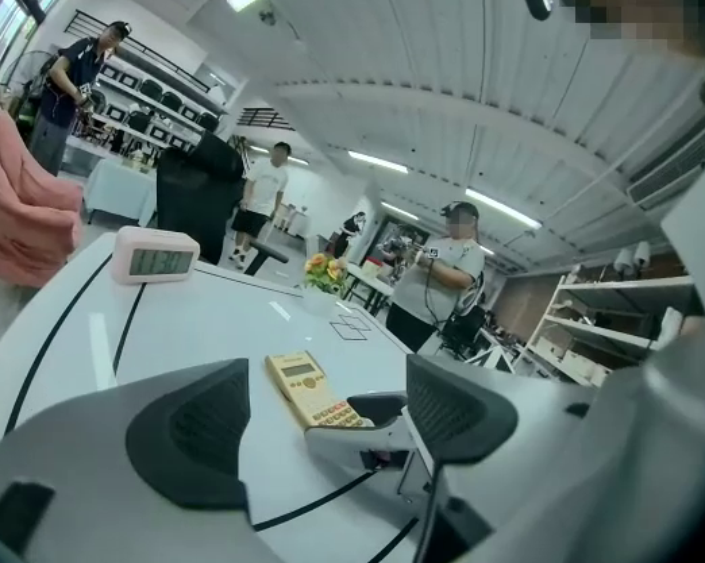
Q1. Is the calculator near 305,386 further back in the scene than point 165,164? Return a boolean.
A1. False

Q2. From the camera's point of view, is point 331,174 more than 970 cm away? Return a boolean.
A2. False

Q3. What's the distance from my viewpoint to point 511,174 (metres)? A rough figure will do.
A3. 2.27 m

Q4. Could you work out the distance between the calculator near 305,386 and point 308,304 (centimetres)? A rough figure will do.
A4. 27 cm

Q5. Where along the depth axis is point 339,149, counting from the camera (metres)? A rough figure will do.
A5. 4.26 m

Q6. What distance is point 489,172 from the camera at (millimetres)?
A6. 2512 mm

